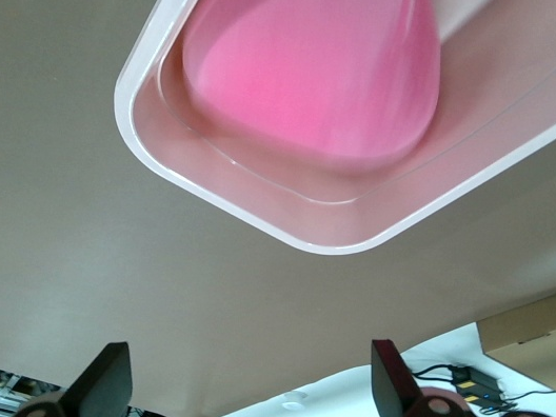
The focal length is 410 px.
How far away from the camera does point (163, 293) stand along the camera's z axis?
27.56 inches

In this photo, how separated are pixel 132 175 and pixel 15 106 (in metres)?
0.141

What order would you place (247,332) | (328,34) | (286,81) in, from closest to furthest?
(328,34) < (286,81) < (247,332)

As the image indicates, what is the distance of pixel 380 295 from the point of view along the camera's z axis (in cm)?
65.9

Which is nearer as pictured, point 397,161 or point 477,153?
point 477,153

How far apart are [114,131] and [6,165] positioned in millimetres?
167

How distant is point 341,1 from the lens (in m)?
0.253

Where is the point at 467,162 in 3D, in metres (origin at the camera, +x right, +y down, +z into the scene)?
(0.142, -0.035, 0.304)

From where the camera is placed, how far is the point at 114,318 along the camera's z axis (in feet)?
2.571

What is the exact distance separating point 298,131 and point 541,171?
0.311 meters

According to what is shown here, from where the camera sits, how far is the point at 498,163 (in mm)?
284

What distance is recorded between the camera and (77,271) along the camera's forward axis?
66.8 cm

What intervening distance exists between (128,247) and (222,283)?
157 millimetres

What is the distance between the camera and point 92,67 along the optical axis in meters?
0.391

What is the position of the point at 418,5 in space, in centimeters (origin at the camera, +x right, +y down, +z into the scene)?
(9.2, -13.3, 26.2)

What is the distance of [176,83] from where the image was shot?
0.990 feet

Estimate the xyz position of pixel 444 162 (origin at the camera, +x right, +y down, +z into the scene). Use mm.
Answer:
(132, -36, 320)

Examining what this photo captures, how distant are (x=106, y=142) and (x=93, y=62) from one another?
10.0 cm

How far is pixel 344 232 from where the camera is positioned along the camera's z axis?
354mm

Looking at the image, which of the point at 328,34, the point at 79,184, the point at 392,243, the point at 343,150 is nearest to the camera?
the point at 328,34

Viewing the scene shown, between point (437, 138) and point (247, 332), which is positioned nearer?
point (437, 138)

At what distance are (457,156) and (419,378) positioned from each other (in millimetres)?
740

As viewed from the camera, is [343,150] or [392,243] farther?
[392,243]
